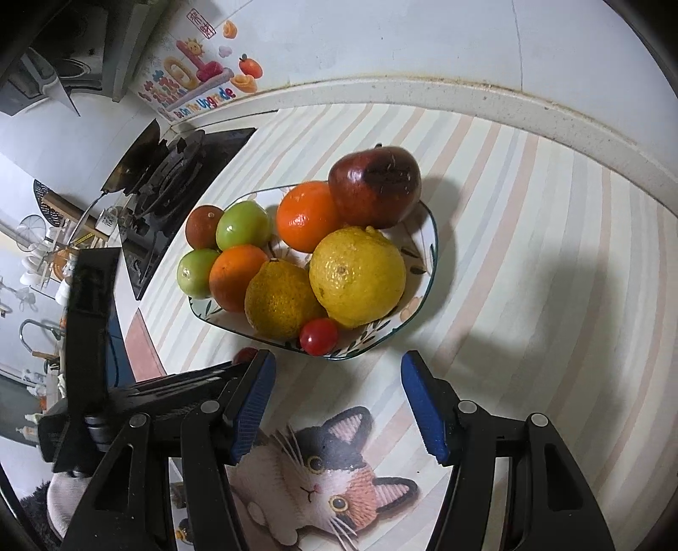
the leaf-patterned plate at (428,237) camera depth (inches): 7
farther of the spot at (475,329) and the spot at (283,76): spot at (283,76)
the dark red apple at (375,187) camera range (inches): 6
the spot at (213,162) vs the cherry tomato at (318,336) nearer: cherry tomato at (318,336)
the spot at (183,189) observed depth (inches): 18
depth of the spot at (302,461) (inches): 7
proximity winner the spot at (283,471) vs the spot at (401,448): spot at (401,448)
